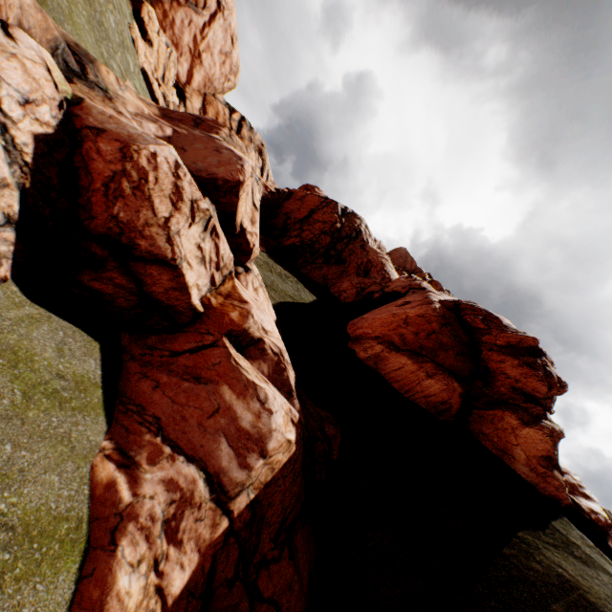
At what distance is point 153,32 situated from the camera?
31.8 metres

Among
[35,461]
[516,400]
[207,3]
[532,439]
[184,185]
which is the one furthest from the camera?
[207,3]

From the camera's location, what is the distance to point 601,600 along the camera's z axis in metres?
10.0

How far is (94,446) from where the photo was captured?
6.87 meters

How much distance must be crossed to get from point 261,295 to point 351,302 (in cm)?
1506

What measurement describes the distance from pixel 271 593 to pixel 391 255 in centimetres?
6770

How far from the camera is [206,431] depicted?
8.23 meters

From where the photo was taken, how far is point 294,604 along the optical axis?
827 centimetres

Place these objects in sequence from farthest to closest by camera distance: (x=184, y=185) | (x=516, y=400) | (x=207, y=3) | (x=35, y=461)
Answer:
(x=207, y=3), (x=516, y=400), (x=184, y=185), (x=35, y=461)

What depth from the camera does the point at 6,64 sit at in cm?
702

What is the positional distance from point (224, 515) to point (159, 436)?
2493 mm

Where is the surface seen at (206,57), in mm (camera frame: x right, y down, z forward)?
(-15328, -38063, 46938)

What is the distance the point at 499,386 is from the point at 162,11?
56753 millimetres

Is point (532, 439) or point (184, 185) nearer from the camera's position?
point (184, 185)

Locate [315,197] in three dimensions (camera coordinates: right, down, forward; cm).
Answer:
(115, -1376, 3878)

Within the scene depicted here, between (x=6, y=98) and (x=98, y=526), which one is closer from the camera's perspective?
(x=98, y=526)

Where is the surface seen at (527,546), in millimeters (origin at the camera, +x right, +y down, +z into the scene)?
(8223, 8934, 11367)

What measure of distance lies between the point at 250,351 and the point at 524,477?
15.1 meters

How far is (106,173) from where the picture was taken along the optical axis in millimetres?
8336

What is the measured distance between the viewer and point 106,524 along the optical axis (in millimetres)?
6008

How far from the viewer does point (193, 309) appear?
10.3 metres

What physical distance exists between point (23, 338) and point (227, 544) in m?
6.70

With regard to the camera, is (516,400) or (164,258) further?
(516,400)
